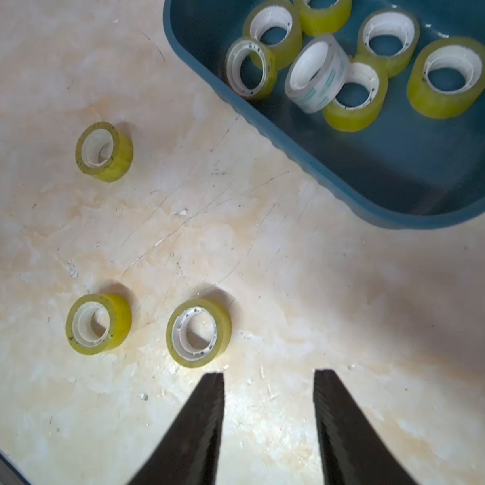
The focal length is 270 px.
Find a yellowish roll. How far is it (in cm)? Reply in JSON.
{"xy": [105, 147], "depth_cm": 27.0}
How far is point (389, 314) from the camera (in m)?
0.193
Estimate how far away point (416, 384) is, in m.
0.182
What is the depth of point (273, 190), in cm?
22.6
